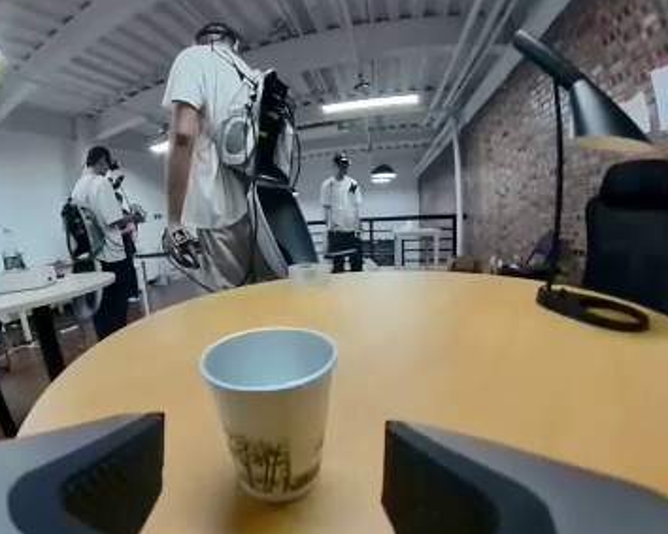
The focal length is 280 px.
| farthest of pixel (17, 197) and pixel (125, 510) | pixel (17, 197) |
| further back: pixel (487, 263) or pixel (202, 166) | pixel (487, 263) |
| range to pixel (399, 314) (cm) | 47.6 |
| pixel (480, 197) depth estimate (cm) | 366.1 |
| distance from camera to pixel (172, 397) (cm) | 22.7 |
